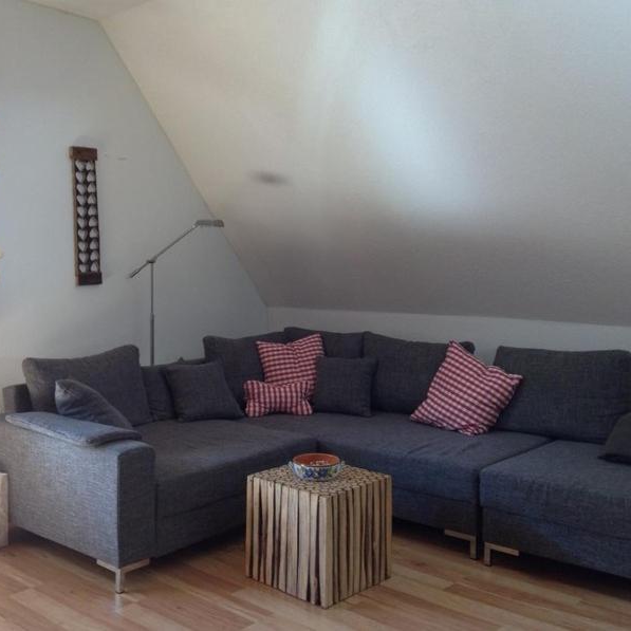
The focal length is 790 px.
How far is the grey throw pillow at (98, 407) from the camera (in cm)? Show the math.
Edge pixels: (55, 406), (132, 424)
True size ≈ 35.0 cm
Size in the image = sqrt((132 - 55)^2 + (424 - 406)^2) = 79 px
Distance = focal length * true size / size in the image = 790 * 35.0 / 79 = 350.0 cm
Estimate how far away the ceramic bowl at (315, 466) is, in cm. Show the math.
Edge pixels: (289, 465), (342, 465)
True size ≈ 21.4 cm
Size in the image = 342 - 289 = 53 px
Distance = focal length * true size / size in the image = 790 * 21.4 / 53 = 319.0 cm
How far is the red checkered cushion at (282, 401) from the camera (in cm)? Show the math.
Edge pixels: (244, 398), (309, 396)
True size ≈ 36.9 cm
Size in the image = sqrt((309 - 244)^2 + (398 - 396)^2) = 65 px
Distance = focal length * true size / size in the image = 790 * 36.9 / 65 = 448.5 cm
